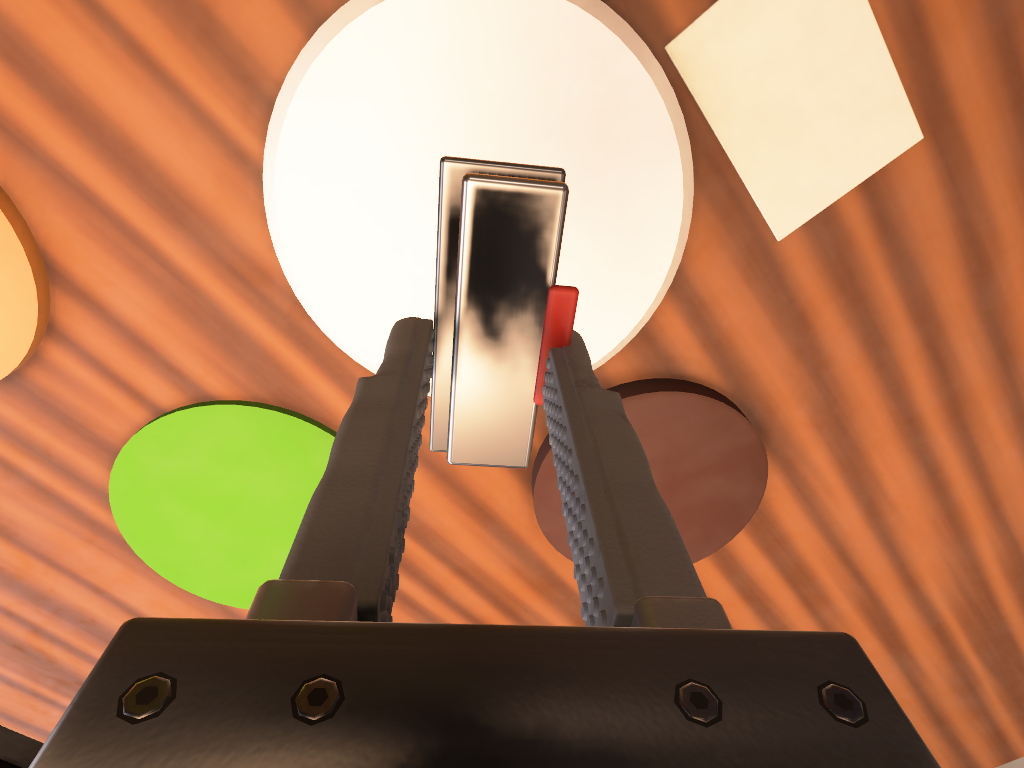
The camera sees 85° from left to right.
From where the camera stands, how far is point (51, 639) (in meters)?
0.477

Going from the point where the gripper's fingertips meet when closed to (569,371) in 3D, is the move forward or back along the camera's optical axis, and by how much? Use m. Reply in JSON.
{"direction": "back", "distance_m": 0.028}

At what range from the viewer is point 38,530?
41.9cm

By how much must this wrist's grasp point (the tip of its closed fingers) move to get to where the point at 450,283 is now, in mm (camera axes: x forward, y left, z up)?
(-14, 10, 17)

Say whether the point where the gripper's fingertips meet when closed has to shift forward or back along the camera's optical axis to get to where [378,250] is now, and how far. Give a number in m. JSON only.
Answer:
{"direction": "forward", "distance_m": 0.148}

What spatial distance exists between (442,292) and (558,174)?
4.4 centimetres

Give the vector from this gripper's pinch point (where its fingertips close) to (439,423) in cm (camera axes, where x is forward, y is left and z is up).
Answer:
(0.8, 1.5, -2.3)

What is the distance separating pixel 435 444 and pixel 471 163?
0.086 m

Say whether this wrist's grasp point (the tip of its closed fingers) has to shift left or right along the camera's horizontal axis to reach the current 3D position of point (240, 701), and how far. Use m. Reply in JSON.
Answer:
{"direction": "left", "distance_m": 0.018}

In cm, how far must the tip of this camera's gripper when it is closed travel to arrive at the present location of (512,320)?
2.0

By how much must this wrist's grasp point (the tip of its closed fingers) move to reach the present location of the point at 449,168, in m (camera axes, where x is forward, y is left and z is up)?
(-0.028, 0.008, 0.043)

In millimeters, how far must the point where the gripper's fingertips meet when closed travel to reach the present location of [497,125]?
171

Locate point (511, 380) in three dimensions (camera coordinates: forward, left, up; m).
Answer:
(0.159, 0.000, 0.001)

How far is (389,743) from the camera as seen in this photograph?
0.050 meters

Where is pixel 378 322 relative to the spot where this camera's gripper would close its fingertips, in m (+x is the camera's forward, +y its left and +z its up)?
(0.169, 0.073, 0.026)

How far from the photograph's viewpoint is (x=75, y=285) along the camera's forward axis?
33.1 centimetres

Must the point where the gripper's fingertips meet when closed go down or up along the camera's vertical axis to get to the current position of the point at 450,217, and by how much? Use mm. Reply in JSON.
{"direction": "up", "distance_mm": 33}

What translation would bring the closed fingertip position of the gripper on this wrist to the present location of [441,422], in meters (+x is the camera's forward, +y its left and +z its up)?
(0.008, 0.015, -0.023)

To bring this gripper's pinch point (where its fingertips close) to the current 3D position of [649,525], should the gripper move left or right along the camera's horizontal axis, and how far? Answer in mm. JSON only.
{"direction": "right", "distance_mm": 30}
